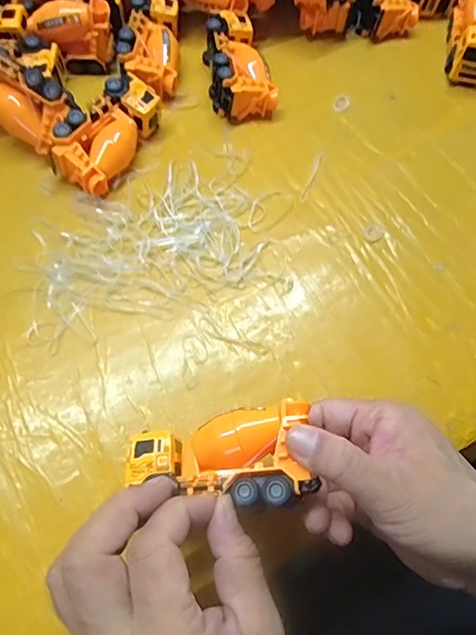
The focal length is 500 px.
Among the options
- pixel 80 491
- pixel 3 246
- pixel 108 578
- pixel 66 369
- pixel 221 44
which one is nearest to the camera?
pixel 108 578

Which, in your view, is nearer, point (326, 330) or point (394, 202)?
point (326, 330)

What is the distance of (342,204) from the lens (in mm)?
431

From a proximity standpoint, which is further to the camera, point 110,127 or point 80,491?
point 110,127

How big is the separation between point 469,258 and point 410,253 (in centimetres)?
4.8

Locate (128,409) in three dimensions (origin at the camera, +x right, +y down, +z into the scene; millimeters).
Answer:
(-76, 64, 345)

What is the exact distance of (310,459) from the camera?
0.250 m

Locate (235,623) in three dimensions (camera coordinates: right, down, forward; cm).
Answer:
(-0.1, 13.8, 22.3)

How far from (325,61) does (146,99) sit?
19.2 cm

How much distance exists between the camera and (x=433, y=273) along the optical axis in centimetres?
40.0

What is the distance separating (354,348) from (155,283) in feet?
0.519

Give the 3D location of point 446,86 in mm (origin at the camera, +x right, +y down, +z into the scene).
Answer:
(207, -228, 503)

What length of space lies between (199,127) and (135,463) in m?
0.318

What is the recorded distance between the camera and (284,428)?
0.873ft

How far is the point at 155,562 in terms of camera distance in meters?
0.204

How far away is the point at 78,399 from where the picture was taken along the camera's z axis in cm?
34.6

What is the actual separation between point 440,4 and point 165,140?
33.8 cm

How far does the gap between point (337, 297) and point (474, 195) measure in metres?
0.163

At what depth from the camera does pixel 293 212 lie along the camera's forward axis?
1.390 ft

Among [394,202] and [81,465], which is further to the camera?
[394,202]

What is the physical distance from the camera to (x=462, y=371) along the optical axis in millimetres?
365

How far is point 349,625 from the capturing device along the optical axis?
360 mm

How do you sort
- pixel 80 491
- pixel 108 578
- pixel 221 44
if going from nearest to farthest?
pixel 108 578
pixel 80 491
pixel 221 44
